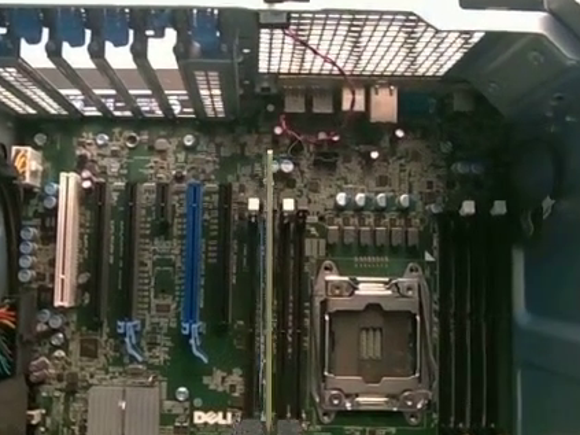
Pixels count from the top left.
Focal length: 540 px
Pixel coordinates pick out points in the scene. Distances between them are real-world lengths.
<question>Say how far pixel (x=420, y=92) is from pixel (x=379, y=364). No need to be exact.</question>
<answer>roughly 18cm</answer>
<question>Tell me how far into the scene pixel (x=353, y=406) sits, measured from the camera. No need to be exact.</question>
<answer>roughly 34cm</answer>
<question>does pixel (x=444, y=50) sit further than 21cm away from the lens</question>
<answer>yep</answer>
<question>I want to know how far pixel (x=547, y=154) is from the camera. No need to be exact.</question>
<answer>roughly 32cm</answer>
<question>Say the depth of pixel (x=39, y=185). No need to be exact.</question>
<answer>roughly 34cm</answer>
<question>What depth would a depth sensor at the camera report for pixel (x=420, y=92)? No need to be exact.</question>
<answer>roughly 35cm</answer>
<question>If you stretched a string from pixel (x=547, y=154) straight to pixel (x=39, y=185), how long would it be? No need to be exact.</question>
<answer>roughly 31cm</answer>
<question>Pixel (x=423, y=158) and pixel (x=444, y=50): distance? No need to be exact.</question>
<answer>roughly 9cm</answer>
